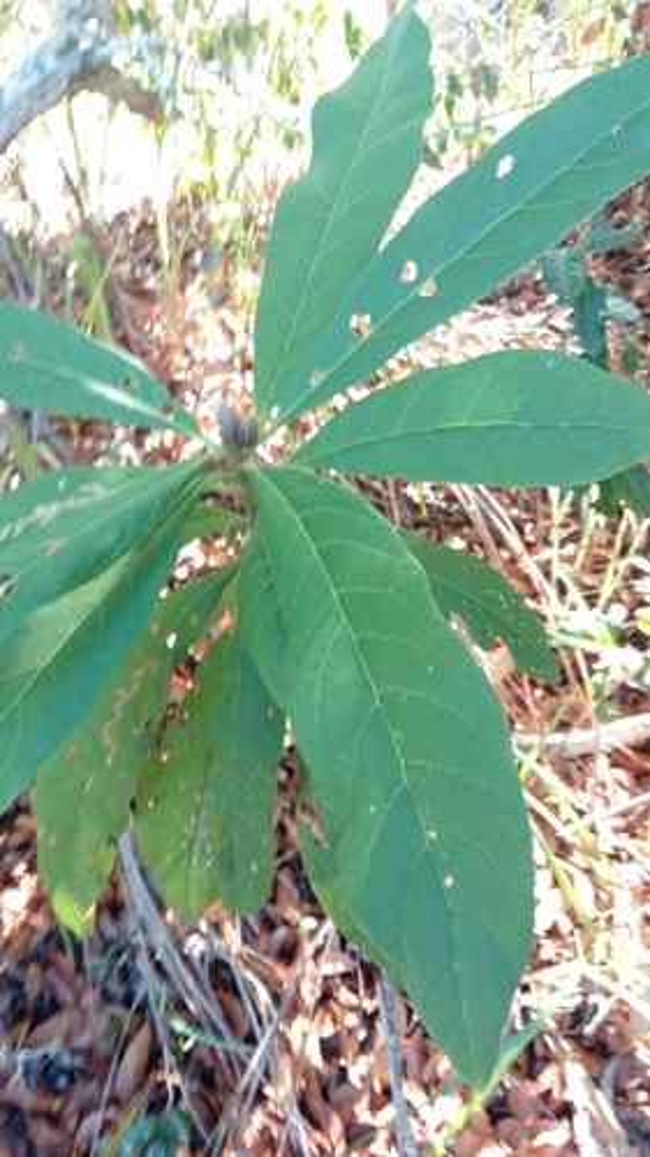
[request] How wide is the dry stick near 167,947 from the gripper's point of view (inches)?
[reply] Approx. 0.3 inches.
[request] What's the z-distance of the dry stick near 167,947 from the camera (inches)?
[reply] Approx. 21.7 inches.
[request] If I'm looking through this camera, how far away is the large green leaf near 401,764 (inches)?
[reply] Approx. 11.6 inches.
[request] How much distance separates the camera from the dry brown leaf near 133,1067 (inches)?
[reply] Approx. 21.3 inches.
